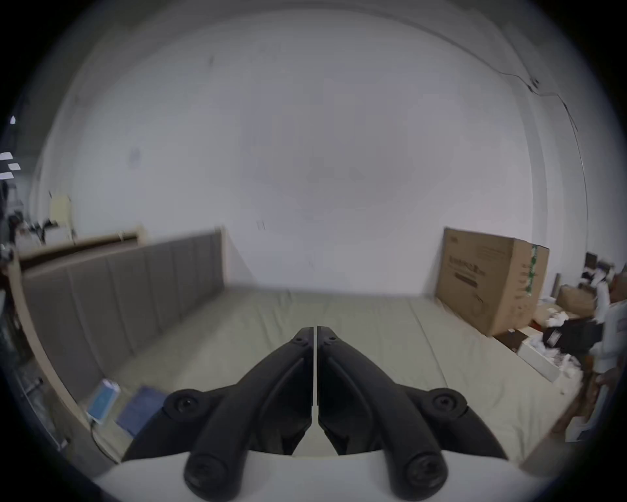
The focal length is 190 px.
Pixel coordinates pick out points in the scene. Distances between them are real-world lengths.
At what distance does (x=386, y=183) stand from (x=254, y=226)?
2.915 ft

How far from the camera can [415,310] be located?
948 millimetres

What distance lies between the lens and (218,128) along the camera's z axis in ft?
3.324

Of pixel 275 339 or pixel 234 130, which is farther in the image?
pixel 234 130

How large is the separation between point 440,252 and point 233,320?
1.371 metres

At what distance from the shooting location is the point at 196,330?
2.060ft

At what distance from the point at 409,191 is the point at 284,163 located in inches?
32.45

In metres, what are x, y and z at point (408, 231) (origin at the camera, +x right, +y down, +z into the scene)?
(0.625, -0.135, 1.127)

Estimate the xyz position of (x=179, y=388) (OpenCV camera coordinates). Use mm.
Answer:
(-380, 386, 336)

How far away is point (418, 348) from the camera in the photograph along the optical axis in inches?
23.60

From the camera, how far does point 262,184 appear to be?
3.580 feet

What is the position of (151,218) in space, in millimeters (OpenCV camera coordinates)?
(-1340, -275, 1130)

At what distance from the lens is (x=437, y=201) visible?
1082mm

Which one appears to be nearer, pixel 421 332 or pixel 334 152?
pixel 421 332

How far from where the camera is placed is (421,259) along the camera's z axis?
3.789 ft

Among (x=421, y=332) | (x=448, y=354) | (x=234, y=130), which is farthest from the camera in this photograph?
(x=234, y=130)

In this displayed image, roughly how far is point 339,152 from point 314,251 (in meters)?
0.645

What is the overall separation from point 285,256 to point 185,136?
121.5 centimetres

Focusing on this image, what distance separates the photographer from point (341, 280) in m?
1.184

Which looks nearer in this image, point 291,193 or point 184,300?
point 184,300

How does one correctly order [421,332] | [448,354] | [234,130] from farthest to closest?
[234,130] → [421,332] → [448,354]

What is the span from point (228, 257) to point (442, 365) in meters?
1.304

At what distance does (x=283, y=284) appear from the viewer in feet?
3.925
